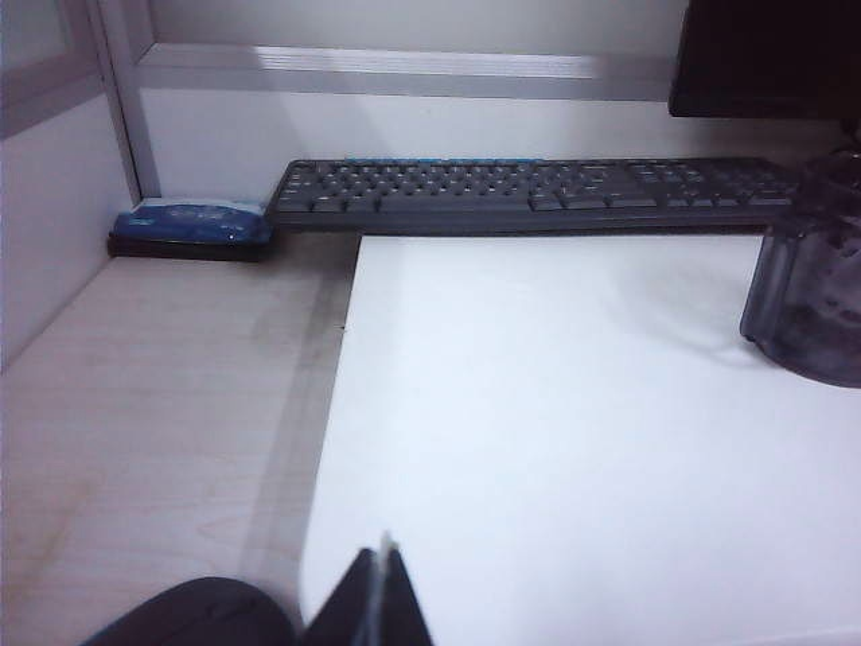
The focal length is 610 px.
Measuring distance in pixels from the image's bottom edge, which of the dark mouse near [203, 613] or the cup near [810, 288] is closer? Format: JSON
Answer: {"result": "the dark mouse"}
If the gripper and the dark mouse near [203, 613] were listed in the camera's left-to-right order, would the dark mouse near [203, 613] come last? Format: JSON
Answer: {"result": "no"}
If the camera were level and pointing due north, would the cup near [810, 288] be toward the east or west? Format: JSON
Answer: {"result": "east"}
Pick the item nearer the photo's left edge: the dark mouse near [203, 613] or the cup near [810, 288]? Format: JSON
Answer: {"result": "the dark mouse"}
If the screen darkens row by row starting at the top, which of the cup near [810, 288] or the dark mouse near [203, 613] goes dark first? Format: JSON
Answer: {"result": "the cup"}
